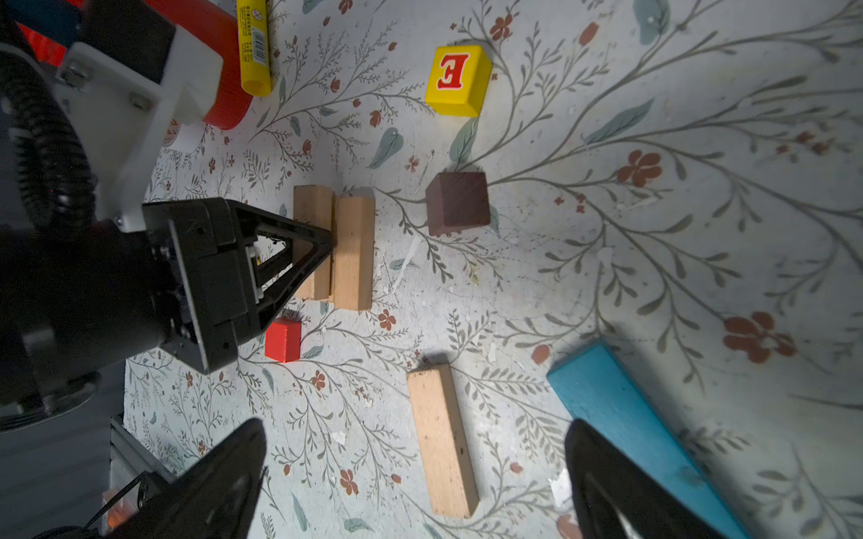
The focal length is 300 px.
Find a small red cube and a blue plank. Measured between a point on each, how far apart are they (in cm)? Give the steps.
Small red cube: at (282, 340), depth ≈ 25.3 cm
Blue plank: at (625, 420), depth ≈ 12.6 cm
Gap in the image plane ≈ 20.0 cm
Depth gap = 25.3 − 12.6 = 12.7 cm
Straight-line distance = √(gap in the image plane² + depth gap²) = √(20.0² + 12.7²) = 23.7 cm
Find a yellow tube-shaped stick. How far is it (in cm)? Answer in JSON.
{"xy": [254, 46], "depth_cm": 27.8}
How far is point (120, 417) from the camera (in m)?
0.56
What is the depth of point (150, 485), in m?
0.41
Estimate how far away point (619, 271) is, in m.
0.14
